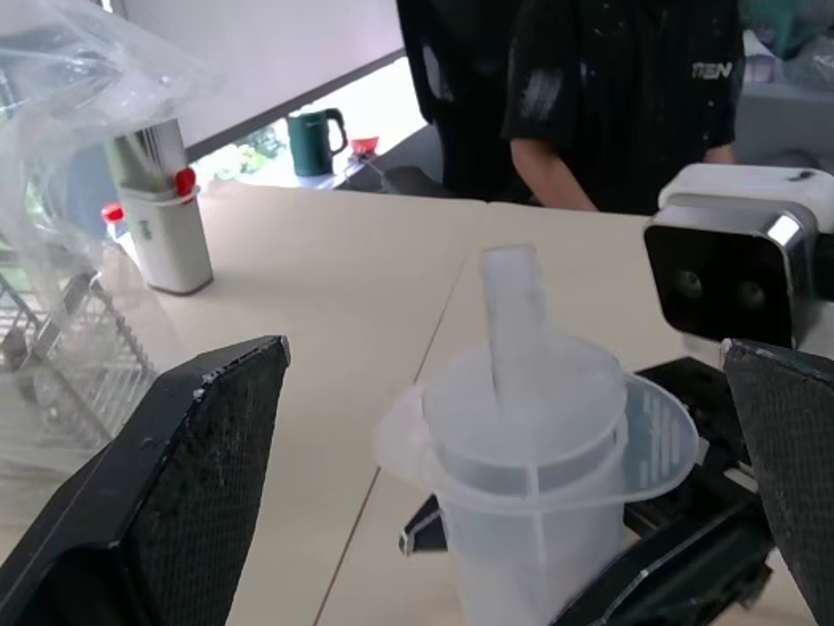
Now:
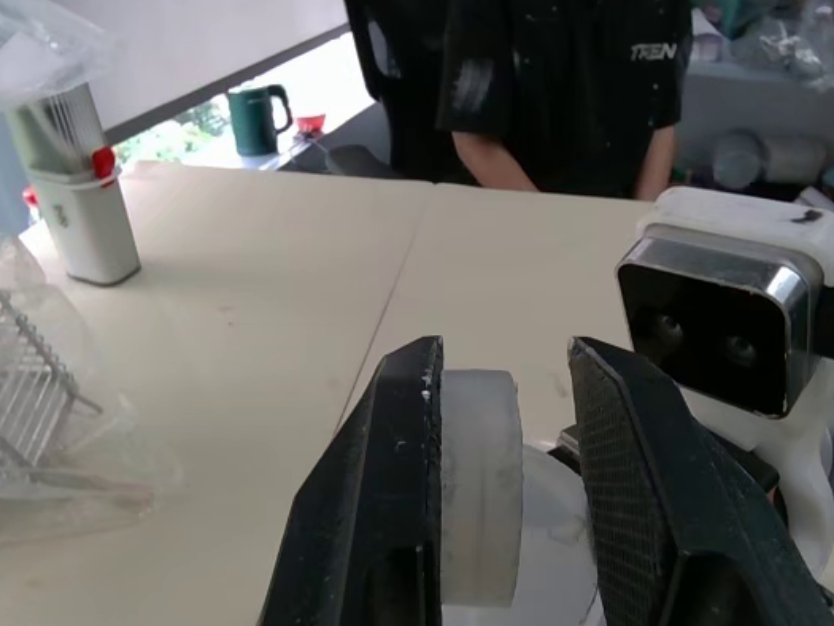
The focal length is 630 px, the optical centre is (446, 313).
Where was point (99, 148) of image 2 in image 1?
[182, 168]
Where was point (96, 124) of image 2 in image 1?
[179, 146]
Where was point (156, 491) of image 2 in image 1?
hidden
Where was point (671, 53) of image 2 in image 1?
[726, 72]
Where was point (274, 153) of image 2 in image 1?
[329, 173]
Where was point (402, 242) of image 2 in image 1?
[457, 258]
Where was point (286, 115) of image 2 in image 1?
[342, 137]
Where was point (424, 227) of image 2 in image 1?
[478, 244]
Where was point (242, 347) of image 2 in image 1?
[307, 353]
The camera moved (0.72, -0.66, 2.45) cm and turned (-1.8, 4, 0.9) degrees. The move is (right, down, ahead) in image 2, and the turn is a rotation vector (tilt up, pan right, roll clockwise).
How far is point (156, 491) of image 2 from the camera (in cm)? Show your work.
In image 1: hidden, so can't triangulate
Estimated depth ≈ 35.6 cm
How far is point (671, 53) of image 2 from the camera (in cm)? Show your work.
In image 1: (726, 72)
Lens distortion: small
Without the rotation = (726, 72) rotated by (1.8, -4, -0.9) degrees = (674, 52)
Shift in x = 674 - 671 = 3 px, too small to triangulate
Estimated depth ≈ 93.7 cm
